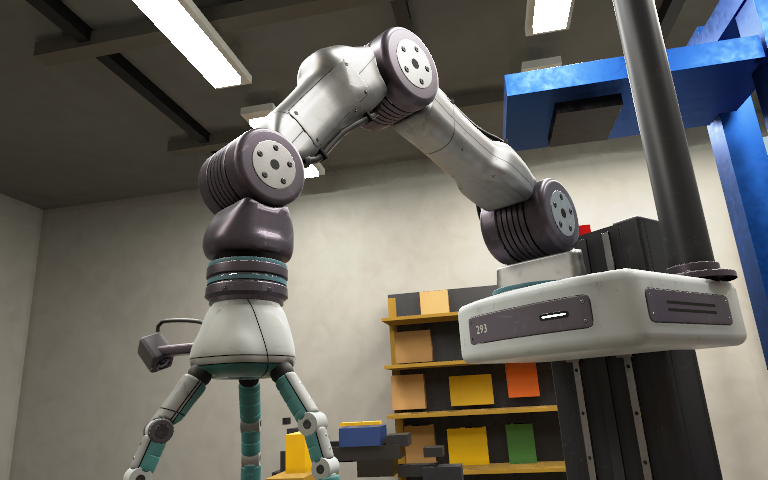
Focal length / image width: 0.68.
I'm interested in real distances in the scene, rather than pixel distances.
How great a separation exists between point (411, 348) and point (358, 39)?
3.603m

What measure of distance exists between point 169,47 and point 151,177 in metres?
3.203

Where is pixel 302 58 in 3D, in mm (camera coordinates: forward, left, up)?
(5155, 792, 1764)

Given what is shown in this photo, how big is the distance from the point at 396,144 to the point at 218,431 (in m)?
4.511

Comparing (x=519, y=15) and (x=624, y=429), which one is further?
(x=519, y=15)

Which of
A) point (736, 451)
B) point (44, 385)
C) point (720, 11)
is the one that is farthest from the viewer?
point (44, 385)

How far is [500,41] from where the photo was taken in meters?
5.074

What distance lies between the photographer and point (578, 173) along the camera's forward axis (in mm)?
7032

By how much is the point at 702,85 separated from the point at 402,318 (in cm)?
392.0

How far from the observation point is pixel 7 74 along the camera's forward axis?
513.6cm

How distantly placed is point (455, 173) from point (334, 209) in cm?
700.1

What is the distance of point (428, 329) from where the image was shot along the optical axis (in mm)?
6642

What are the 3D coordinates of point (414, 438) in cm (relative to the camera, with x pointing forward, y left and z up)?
(622.5, -35.8, -232.9)

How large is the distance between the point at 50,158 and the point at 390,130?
4430 mm

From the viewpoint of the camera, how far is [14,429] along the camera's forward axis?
302.62 inches

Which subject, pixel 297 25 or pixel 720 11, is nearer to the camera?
pixel 720 11

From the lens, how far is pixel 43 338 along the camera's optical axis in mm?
8003

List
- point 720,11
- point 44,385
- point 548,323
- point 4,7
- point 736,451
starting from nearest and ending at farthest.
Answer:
point 548,323 → point 720,11 → point 4,7 → point 736,451 → point 44,385

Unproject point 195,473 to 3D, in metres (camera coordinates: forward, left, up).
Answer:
(7.008, 2.490, -3.084)

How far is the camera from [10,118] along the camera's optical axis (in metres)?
5.904

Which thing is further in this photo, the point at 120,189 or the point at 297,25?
the point at 120,189

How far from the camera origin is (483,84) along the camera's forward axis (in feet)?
18.961

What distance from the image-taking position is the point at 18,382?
308.45 inches
